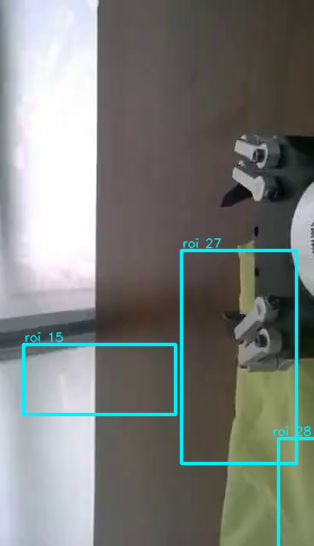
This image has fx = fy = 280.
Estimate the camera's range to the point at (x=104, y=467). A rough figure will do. 618 mm
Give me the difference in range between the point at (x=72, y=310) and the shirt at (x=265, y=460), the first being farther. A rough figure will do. 460 mm
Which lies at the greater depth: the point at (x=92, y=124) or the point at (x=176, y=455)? the point at (x=92, y=124)
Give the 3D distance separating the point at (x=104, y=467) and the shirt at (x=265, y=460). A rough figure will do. 486 mm
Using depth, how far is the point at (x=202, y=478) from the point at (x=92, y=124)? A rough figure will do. 754 mm
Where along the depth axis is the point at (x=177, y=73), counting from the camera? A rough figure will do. 402 mm
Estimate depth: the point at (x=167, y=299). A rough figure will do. 424 mm
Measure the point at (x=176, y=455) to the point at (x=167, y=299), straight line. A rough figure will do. 231 mm
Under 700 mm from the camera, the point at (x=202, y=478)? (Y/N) Y
